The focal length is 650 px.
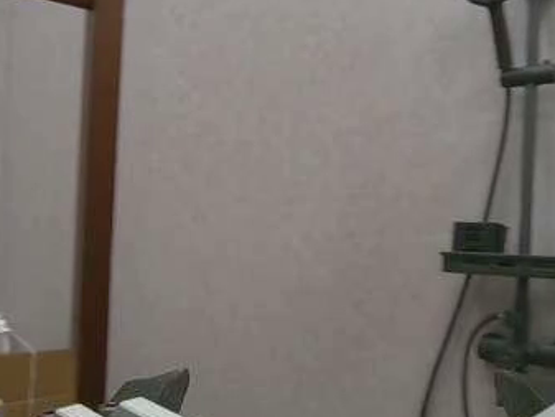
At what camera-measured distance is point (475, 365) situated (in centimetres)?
128.0

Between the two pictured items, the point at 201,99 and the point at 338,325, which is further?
the point at 201,99

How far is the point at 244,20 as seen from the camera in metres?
1.76

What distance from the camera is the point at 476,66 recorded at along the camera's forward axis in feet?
4.41

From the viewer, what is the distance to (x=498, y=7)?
1.18 meters

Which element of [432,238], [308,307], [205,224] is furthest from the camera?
[205,224]

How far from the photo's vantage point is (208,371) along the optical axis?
173.2cm

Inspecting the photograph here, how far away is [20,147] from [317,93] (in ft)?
4.20

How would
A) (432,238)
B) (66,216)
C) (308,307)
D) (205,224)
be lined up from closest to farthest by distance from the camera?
(432,238) < (308,307) < (205,224) < (66,216)

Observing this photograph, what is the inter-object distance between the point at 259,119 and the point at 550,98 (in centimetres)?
73.6

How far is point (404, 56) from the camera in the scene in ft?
4.76

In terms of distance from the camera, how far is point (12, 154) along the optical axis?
2401 millimetres

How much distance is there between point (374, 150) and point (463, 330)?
45.0cm

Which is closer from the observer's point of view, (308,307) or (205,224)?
(308,307)

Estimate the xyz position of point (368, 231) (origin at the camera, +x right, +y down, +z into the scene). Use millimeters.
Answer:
(208, 54, 1468)

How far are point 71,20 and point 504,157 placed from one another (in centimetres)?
156.4

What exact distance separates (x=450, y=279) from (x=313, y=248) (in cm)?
35.7

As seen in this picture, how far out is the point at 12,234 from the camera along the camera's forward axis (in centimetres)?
236.6

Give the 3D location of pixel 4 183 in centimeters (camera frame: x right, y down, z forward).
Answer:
(-99.4, -8.8, 241.3)

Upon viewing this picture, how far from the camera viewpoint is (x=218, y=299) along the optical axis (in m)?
1.73

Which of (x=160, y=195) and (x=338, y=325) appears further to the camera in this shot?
(x=160, y=195)

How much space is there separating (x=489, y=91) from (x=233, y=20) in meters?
0.77

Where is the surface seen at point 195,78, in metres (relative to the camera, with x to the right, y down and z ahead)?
(-0.229, -0.366, 1.854)
